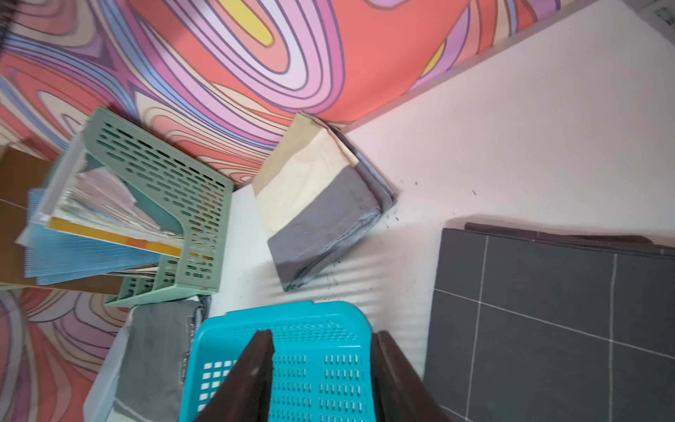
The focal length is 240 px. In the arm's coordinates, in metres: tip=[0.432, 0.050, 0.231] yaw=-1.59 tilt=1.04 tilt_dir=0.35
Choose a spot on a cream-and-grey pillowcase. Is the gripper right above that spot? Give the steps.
Cream-and-grey pillowcase: pixel (318, 204)
Where the gripper would land: (430, 343)
Gap right in the picture ≈ -0.140 m
Gap up in the picture ≈ 0.191 m
Picture right, in the arm's axes = (cos(yaw), sin(yaw)) = (cos(-1.59), sin(-1.59)) = (-0.019, -1.000)
Picture up, in the arm's axes = (-sin(yaw), cos(yaw)) = (1.000, -0.019)
Move = gap right × picture right + gap up × picture up = -0.140 × (-0.019, -1.000) + 0.191 × (1.000, -0.019) = (0.194, 0.136) m
Target = tip + move = (0.432, 0.050) + (0.194, 0.136) = (0.626, 0.186) m
Length of the move = √(0.194² + 0.136²) = 0.237 m
Lined up (within 0.02 m)? 0.237 ≥ 0.02, so no
